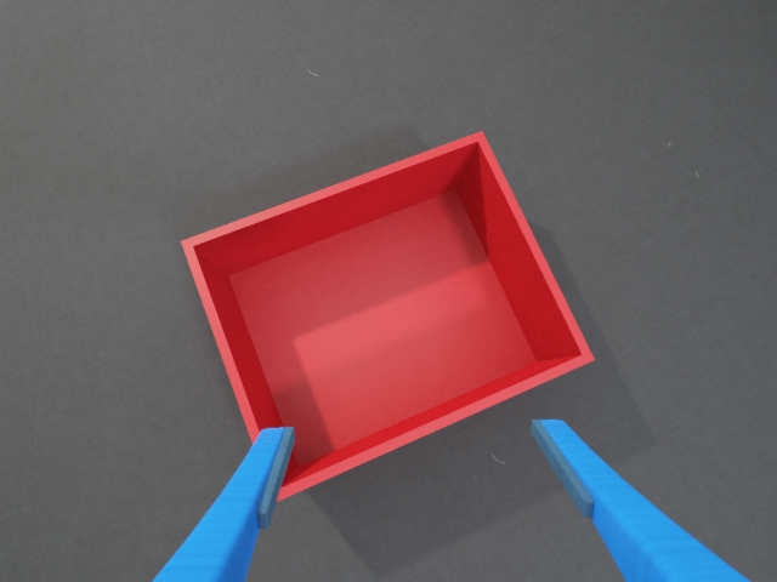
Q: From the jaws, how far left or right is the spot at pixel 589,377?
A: 171 mm to the right.
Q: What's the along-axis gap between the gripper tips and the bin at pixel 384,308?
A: 267 mm.
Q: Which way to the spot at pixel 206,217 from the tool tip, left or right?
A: Left.
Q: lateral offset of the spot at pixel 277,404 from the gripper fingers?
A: 89 mm to the left.
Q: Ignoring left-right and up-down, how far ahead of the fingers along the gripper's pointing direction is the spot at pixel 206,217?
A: 301 mm.
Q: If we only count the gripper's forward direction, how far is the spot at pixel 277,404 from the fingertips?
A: 232 mm.
